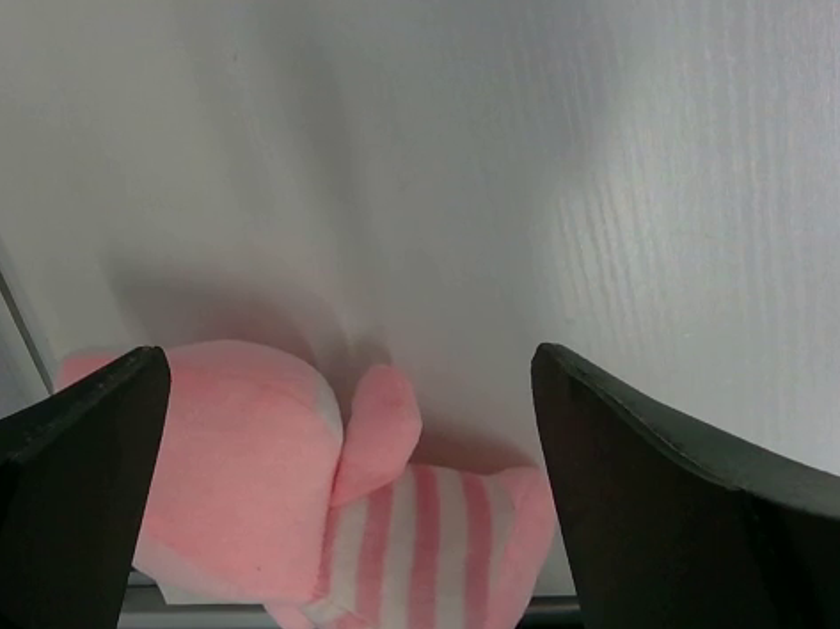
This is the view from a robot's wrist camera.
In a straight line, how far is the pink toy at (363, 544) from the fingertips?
12.0 centimetres.
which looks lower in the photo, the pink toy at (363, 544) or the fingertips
The pink toy at (363, 544).
